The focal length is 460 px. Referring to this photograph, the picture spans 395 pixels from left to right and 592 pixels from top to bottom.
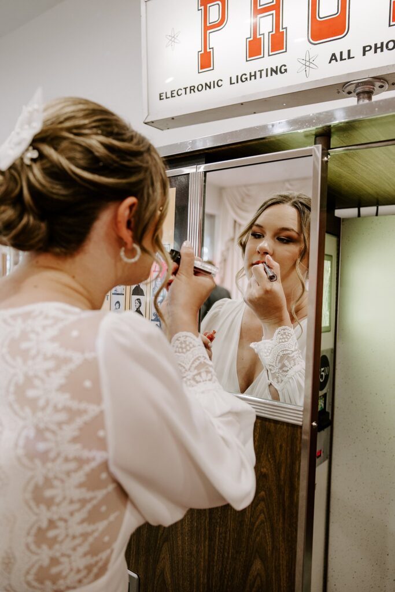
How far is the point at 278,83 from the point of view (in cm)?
141

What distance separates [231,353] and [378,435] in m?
0.80

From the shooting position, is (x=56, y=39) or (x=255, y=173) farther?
(x=56, y=39)

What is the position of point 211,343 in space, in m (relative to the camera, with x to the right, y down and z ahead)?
(0.04, 0.15, 1.47)

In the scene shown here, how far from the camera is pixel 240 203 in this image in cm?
137

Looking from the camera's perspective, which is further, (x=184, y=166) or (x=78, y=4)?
(x=78, y=4)

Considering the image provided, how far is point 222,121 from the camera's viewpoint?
7.94 ft

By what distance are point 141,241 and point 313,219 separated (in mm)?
564

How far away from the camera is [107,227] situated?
78 centimetres

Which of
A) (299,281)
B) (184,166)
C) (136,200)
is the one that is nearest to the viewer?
(136,200)

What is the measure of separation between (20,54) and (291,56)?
2889mm

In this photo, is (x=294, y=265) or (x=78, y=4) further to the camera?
(x=78, y=4)

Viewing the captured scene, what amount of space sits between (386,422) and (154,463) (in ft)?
4.53

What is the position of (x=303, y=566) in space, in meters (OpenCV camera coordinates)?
(0.28, 0.72, 1.22)

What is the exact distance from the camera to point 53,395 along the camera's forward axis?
2.15ft

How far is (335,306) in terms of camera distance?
1.86m

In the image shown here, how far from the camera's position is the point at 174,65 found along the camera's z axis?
1.64 m

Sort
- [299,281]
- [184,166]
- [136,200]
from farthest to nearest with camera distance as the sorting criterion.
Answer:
[184,166]
[299,281]
[136,200]

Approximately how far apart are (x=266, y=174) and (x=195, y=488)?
2.95 ft

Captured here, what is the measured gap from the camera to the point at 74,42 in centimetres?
306

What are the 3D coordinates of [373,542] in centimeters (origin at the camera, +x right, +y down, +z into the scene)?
(69, 97, 180)

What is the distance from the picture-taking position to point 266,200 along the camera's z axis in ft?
4.31

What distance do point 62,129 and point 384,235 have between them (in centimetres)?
142
